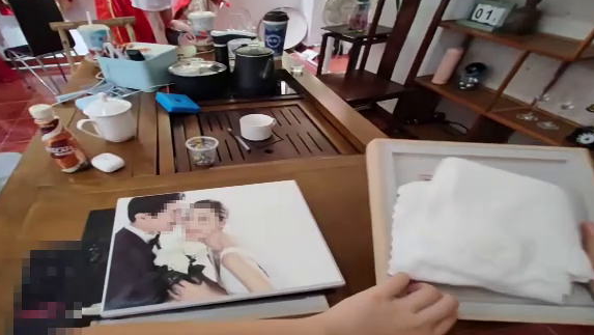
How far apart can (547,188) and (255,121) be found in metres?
0.539

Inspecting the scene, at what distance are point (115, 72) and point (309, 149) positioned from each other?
63.8 cm

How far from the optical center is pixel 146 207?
1.383 feet

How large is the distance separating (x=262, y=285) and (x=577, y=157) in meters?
0.446

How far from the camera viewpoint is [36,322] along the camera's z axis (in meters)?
0.315

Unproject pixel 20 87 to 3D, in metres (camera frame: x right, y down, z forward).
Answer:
(-2.579, -1.012, 2.791)

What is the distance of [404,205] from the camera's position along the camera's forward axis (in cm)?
38.2

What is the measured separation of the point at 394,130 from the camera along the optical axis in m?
2.151

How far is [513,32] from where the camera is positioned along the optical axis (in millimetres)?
1566

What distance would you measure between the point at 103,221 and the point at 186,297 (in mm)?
202

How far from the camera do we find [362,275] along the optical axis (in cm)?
42.3

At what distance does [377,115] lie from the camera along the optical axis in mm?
2302

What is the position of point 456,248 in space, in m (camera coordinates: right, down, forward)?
(0.152, 0.106, 0.349)

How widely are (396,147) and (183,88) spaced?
806 mm

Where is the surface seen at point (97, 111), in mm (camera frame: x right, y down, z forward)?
(-414, -155, 641)

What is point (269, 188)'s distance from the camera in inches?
18.61

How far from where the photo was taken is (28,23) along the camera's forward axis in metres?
2.020

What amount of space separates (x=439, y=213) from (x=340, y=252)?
0.484 feet
